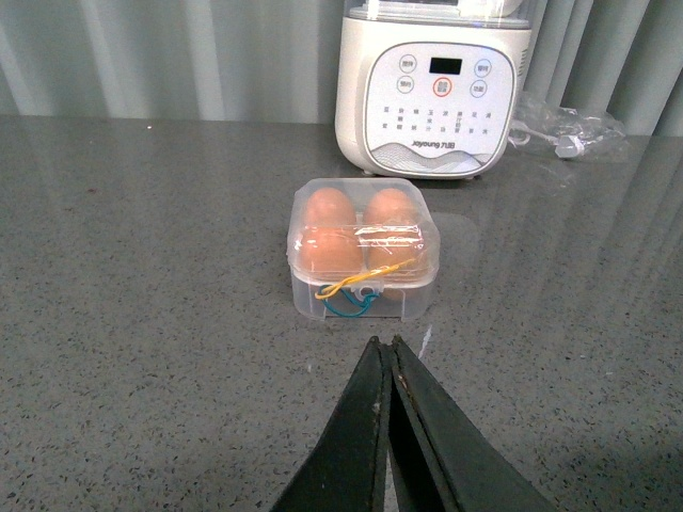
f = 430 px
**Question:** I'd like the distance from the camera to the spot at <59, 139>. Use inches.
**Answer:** 23.3

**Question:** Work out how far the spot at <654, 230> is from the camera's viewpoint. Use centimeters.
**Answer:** 43.1

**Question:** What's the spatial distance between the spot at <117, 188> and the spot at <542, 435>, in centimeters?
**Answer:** 45.4

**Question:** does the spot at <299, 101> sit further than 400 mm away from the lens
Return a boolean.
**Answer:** True

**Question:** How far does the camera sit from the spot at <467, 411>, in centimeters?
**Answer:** 23.2

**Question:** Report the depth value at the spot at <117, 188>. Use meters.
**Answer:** 0.458

